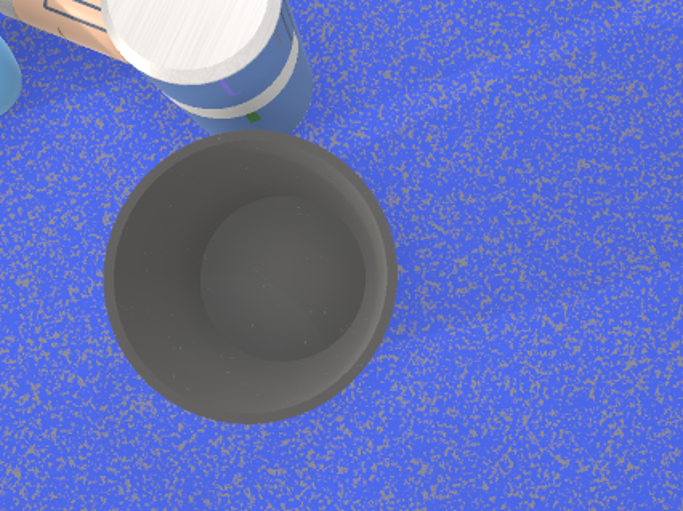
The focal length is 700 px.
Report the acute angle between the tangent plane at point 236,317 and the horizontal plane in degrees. 0 deg.
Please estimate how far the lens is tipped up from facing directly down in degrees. 4 deg.
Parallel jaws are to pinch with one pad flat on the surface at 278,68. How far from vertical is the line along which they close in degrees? 90 deg.
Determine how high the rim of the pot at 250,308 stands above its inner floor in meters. 0.086 m.
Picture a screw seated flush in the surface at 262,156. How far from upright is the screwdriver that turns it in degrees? 85 deg.
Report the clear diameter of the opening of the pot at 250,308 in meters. 0.106 m.
